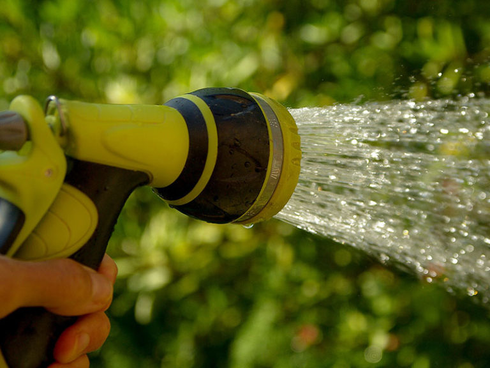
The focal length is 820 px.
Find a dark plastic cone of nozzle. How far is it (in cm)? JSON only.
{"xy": [231, 156], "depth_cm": 35.1}
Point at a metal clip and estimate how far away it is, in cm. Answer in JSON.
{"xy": [59, 110], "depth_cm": 31.4}
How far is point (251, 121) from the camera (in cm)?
35.8
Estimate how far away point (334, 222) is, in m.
0.451
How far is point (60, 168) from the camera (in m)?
0.312
